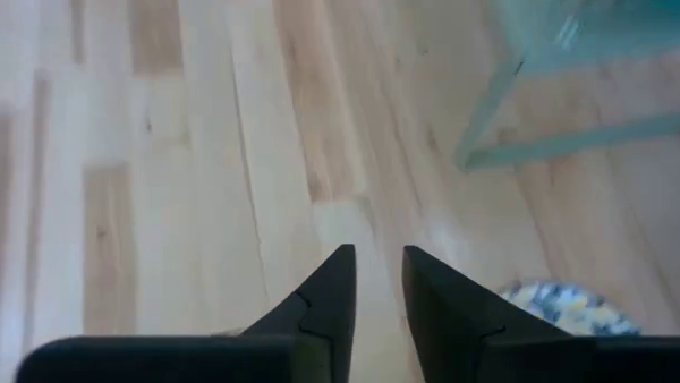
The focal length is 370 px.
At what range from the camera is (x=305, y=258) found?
10.55 inches

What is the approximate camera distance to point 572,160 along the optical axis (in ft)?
0.924

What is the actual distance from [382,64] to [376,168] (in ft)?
0.318

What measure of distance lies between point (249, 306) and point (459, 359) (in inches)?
8.58

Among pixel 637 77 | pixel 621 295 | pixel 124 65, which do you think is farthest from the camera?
pixel 124 65

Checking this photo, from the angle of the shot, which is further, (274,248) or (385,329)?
(274,248)

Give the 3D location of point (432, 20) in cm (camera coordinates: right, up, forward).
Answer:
(8.3, 15.3, 33.0)

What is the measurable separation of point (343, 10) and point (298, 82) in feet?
0.280

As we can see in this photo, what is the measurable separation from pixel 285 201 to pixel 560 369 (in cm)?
25.2

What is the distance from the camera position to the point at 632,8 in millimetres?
159

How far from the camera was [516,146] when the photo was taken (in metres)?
0.287

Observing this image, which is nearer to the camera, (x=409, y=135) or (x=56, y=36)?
(x=409, y=135)

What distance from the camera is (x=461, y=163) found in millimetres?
285

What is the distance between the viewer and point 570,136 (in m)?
0.288

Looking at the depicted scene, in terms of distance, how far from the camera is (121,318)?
0.261 meters

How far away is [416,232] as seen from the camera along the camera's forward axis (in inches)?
10.63

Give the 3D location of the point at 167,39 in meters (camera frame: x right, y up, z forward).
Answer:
(-0.159, 0.140, 0.339)

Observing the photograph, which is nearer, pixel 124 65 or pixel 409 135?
pixel 409 135

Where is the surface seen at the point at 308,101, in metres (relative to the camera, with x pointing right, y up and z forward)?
(-0.026, 0.076, 0.310)

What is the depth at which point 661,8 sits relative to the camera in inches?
6.23

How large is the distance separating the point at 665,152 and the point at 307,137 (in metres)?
0.279

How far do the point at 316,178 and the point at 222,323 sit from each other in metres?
0.125

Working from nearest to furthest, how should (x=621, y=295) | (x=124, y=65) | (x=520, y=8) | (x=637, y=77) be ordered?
(x=520, y=8) → (x=621, y=295) → (x=637, y=77) → (x=124, y=65)
